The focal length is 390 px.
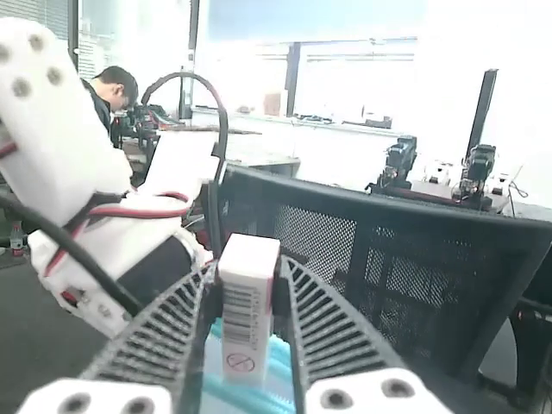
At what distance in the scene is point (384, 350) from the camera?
8.6cm

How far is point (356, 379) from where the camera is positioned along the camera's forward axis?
0.08 m

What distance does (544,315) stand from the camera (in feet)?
4.29

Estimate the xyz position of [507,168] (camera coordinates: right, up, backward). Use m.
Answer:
(1.178, 0.167, -1.962)

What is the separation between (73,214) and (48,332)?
37.8 centimetres

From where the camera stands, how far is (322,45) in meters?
2.47

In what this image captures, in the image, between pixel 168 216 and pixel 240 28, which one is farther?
pixel 240 28

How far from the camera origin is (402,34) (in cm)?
218.6

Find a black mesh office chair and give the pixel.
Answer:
(388, 260)

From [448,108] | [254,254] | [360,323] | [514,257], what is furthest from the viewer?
[448,108]

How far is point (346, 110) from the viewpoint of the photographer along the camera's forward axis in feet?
7.94

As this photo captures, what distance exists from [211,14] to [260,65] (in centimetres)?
64.4

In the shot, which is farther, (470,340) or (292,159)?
(292,159)

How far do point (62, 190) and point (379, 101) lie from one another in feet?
7.75

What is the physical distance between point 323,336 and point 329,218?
1.304ft

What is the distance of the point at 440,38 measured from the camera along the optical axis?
2.09m

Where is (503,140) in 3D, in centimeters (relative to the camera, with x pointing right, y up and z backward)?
(116.0, 31.0, -196.7)

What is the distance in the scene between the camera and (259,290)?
12.0 centimetres
